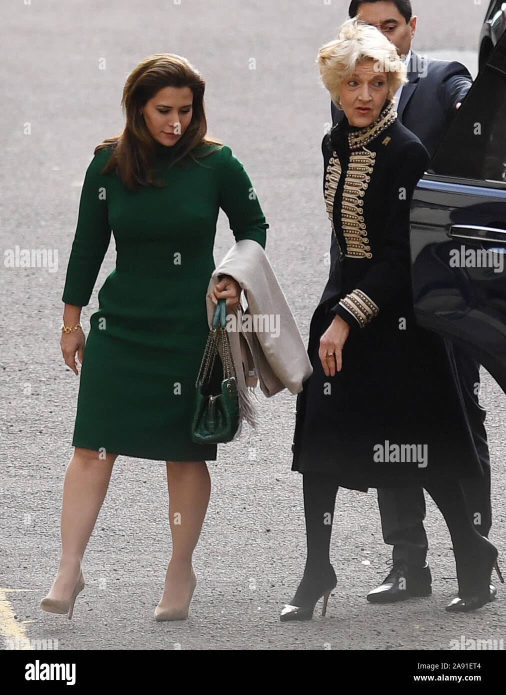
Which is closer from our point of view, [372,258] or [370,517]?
[372,258]

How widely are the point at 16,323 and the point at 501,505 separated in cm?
490

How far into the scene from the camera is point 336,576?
323 inches

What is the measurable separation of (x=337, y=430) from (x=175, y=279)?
674 mm

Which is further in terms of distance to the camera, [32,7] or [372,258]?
[32,7]

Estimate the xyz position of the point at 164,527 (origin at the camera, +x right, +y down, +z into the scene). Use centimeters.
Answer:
(-33, 66, 905)

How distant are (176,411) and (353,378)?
0.55 meters

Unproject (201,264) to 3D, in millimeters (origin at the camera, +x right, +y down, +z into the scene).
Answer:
(-159, -256, 7574)

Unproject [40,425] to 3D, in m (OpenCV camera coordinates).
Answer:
(-0.95, 0.35, 11.02)

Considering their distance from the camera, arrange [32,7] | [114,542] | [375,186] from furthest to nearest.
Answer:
[32,7], [114,542], [375,186]

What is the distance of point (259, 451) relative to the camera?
1054 cm

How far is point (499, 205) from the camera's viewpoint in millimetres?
6605

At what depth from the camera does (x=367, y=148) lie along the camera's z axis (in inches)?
287

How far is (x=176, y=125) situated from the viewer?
24.0 feet

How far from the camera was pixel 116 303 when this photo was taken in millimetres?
7594

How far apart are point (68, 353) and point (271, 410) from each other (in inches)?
140

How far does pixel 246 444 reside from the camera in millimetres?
10742

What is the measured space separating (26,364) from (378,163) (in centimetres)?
549

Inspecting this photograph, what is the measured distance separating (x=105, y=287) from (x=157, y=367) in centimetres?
32

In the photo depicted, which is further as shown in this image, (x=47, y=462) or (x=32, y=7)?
(x=32, y=7)

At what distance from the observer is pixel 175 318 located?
7500mm

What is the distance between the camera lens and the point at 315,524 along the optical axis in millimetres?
7703

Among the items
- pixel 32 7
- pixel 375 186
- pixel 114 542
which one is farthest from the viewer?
pixel 32 7
